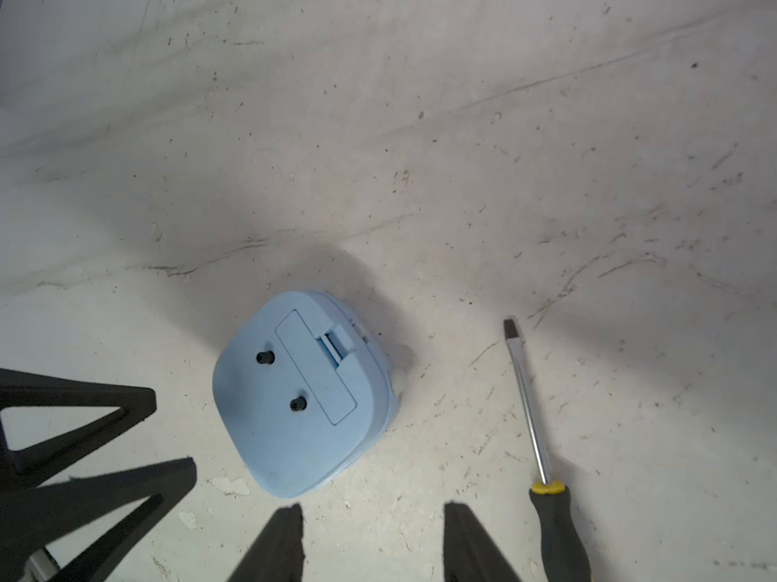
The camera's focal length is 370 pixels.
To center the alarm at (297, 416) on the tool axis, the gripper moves 37 millimeters to the left and 39 millimeters down.
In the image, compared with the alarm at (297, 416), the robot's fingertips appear lower.
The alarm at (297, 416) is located 100 millimeters from the end effector's fingertips.
